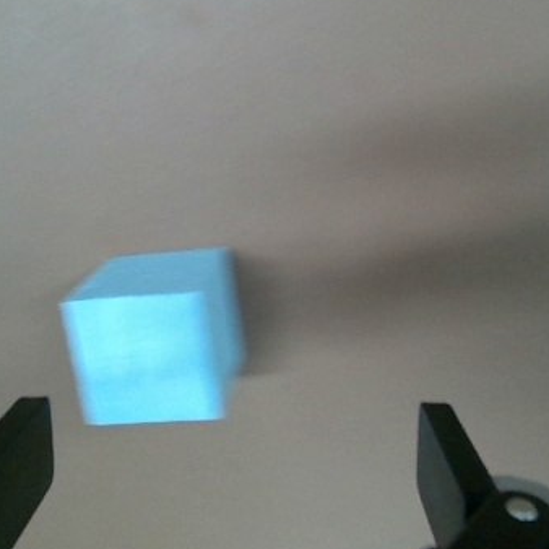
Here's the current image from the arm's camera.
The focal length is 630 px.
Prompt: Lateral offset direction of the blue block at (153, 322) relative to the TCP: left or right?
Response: Left

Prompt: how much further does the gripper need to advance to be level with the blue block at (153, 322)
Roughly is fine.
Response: 4 in

